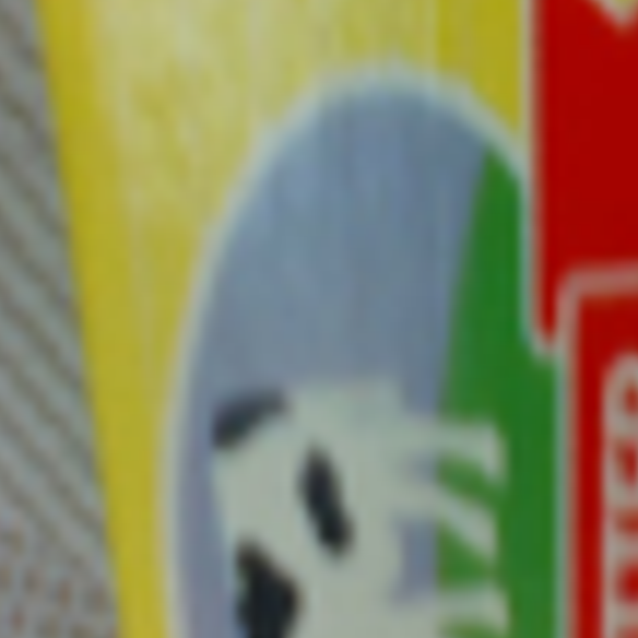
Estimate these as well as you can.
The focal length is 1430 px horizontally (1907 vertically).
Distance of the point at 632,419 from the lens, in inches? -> It's 2.8in away.
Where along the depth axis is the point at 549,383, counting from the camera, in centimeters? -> Approximately 6.9cm.
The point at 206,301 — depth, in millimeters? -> It's roughly 68mm from the lens.
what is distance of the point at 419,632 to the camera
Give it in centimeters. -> 7.5cm from the camera.
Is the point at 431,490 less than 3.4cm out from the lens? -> no
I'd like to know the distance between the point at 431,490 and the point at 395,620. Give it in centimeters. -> That's roughly 0.6cm.
